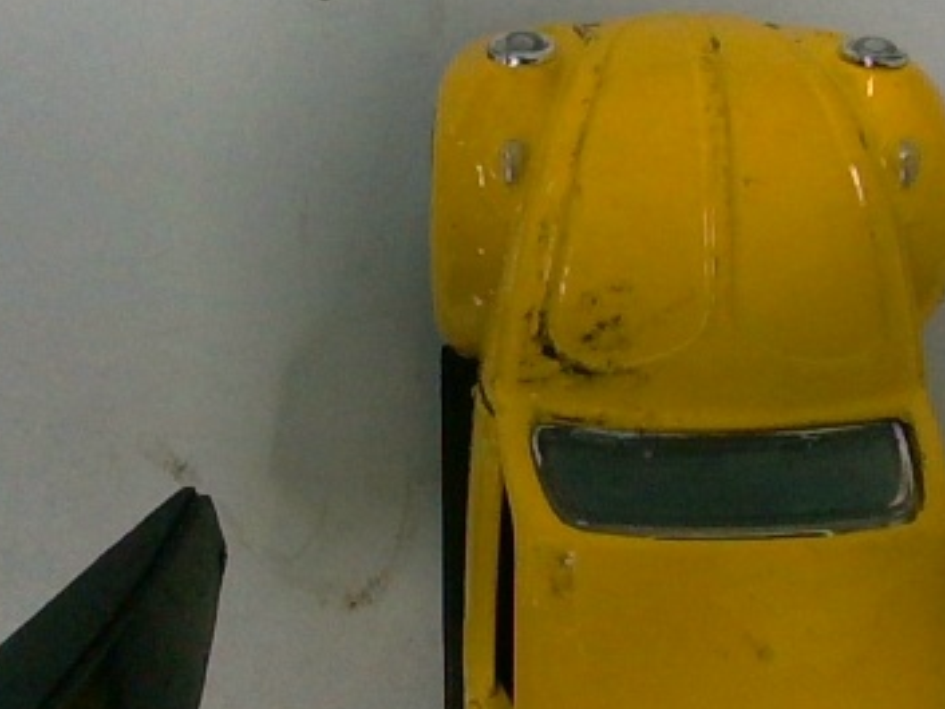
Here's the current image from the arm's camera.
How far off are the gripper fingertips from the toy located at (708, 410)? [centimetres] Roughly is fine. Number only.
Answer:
2
